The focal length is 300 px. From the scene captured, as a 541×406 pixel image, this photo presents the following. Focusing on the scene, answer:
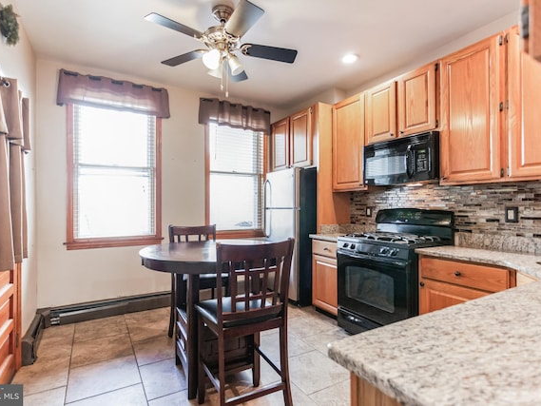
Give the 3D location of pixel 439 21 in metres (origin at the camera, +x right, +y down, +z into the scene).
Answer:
(1.34, -1.44, 2.44)

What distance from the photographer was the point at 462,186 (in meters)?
2.65

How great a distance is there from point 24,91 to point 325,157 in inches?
115

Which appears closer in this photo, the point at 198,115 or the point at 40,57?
the point at 40,57

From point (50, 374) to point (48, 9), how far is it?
2.67 meters

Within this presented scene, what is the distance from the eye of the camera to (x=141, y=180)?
348cm

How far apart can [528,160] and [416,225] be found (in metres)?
1.06

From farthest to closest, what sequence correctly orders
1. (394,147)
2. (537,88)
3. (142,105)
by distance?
(142,105) → (394,147) → (537,88)

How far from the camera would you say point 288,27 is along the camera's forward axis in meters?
2.48

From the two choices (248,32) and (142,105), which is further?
(142,105)

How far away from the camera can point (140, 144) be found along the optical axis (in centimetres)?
349

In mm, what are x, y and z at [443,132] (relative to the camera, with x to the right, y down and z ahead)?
(1392, -567, 2474)

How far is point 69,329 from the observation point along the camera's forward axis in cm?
283

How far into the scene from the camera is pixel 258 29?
250 centimetres

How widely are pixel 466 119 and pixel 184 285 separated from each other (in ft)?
8.29

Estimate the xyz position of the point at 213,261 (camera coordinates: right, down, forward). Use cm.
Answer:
(-33, 34, 174)

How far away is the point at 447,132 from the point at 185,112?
2830mm

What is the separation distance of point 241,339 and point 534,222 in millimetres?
2239

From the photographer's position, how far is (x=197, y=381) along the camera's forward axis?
1878 millimetres

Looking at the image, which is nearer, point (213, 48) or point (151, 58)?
point (213, 48)

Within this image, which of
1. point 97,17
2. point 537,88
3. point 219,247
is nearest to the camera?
point 219,247

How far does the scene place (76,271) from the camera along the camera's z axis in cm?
310

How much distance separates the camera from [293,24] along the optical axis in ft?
8.02
